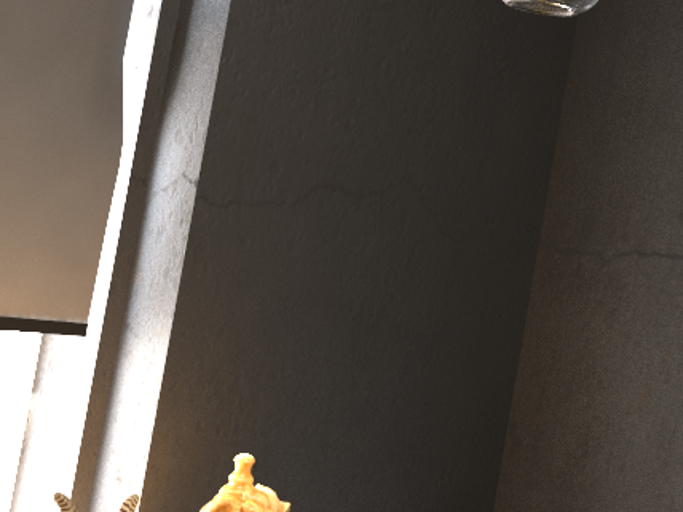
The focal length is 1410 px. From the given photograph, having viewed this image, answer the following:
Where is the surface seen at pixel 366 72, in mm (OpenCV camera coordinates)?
(60, -444, 3399)

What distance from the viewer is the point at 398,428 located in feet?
11.9

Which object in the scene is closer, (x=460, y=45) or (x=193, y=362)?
(x=193, y=362)

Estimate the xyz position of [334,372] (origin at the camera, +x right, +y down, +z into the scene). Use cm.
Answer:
(-2, 28, 347)

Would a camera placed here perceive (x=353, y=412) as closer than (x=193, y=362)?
No

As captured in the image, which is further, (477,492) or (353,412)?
(477,492)

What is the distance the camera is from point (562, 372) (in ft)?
12.2

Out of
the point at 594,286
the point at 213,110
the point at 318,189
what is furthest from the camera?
the point at 594,286

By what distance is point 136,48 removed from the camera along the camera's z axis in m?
3.34

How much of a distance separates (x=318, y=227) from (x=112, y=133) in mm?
530

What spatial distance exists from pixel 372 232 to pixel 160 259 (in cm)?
55

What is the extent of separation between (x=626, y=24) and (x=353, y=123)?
830 mm

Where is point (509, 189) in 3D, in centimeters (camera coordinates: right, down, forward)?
(45, -18, 375)

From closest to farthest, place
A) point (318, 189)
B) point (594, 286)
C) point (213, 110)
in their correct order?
point (213, 110) < point (318, 189) < point (594, 286)

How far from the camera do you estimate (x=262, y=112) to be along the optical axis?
10.6ft

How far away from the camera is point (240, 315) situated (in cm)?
328

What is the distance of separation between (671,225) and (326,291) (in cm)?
88

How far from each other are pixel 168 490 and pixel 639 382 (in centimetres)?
119

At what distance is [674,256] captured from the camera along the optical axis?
11.4ft

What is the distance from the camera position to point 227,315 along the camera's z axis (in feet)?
10.7

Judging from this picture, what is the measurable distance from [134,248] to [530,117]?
1.13 metres

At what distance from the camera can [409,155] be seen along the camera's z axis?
11.5ft

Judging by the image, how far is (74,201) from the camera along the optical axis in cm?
322
